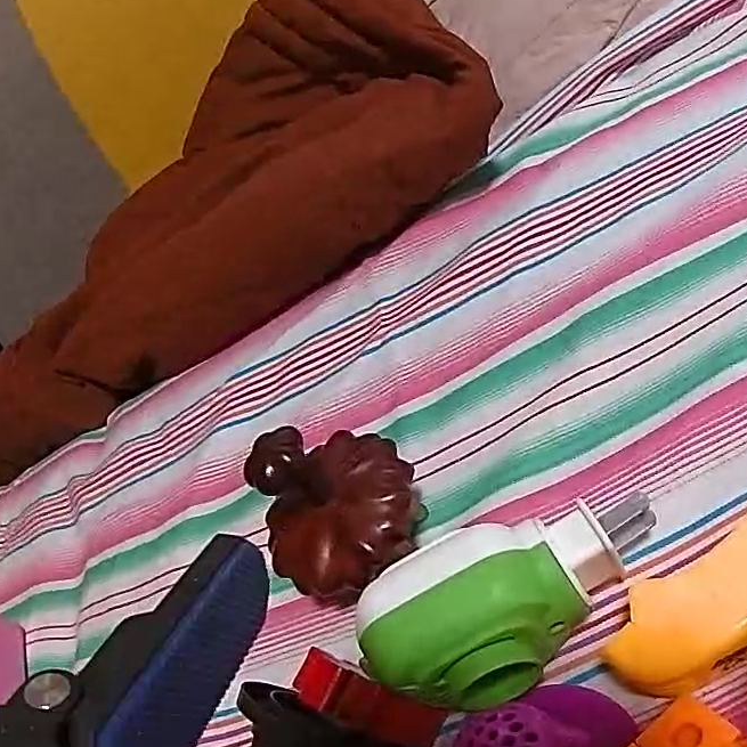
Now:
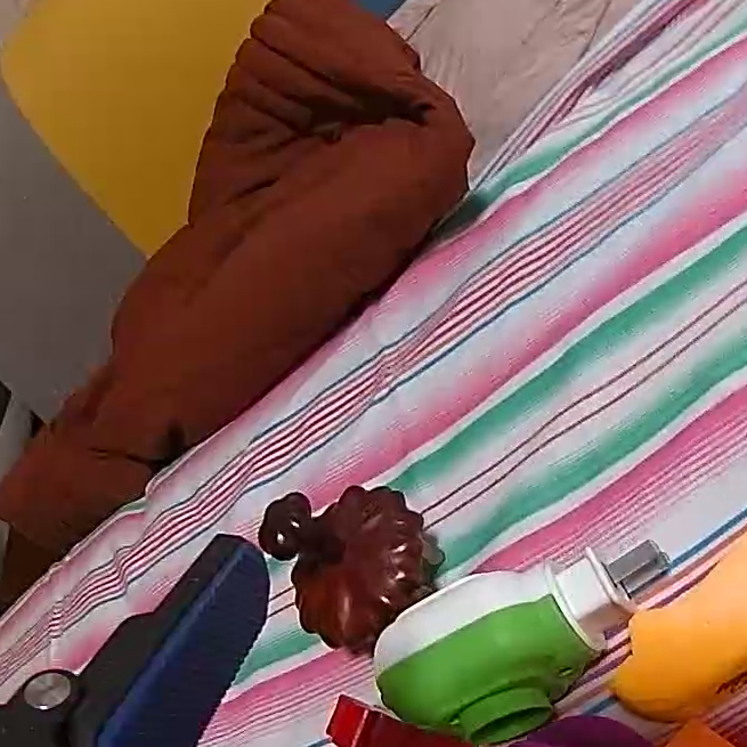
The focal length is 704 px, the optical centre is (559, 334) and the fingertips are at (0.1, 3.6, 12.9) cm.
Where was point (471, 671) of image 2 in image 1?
[461, 622]
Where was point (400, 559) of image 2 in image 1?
[388, 508]
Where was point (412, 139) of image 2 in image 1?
[436, 97]
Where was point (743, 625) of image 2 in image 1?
[743, 603]
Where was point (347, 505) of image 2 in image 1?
[335, 449]
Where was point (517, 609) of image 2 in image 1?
[513, 560]
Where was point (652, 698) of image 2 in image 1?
[645, 670]
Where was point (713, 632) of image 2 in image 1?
[712, 607]
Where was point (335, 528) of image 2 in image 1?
[323, 469]
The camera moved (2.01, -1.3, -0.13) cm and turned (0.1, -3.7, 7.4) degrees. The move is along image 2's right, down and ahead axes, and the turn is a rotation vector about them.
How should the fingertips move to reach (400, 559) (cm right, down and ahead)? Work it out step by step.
Match in image 1: (388, 508)
Lens distortion: noticeable, but triangulation still works here
With the camera's turn undone = (388, 508) rotated by (-0.1, 3.7, -7.4) degrees = (459, 525)
Shift in x = 459 - 400 = 59 px
Pixels from centre = 459 - 559 = -100 px
Depth = (focal length * move right - pixels from centre * move ahead) / shift = (704 * 2.01 - (-100) * (-0.13)) / 59 = (1415.04 - 13) / 59 = 1402.04 / 59 = 23.8 cm
Right of the camera ≈ -5.7 cm
Down from the camera ≈ 8.1 cm
Offset = (right, down, depth) - fingertips = (-5.7, 8.1, 23.8) - (0.1, 3.6, 12.9) = (-5.8, 4.5, 10.9) cm
Between the fingers? no
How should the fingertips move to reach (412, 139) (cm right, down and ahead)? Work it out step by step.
Match in image 1: (436, 97)
Lens distortion: small
With the camera's turn undone = (436, 97) rotated by (-0.1, 3.7, -7.4) degrees = (453, 116)
Shift in x = 453 - 412 = 41 px
Pixels from centre = 453 - 559 = -106 px
Depth = (focal length * move right - pixels from centre * move ahead) / shift = (704 * 2.01 - (-106) * (-0.13)) / 41 = (1415.04 - 13.78) / 41 = 1401.26 / 41 = 34.2 cm
Right of the camera ≈ -7.5 cm
Down from the camera ≈ -9.8 cm
Offset = (right, down, depth) - fingertips = (-7.5, -9.8, 34.2) - (0.1, 3.6, 12.9) = (-7.6, -13.4, 21.3) cm
Between the fingers? no
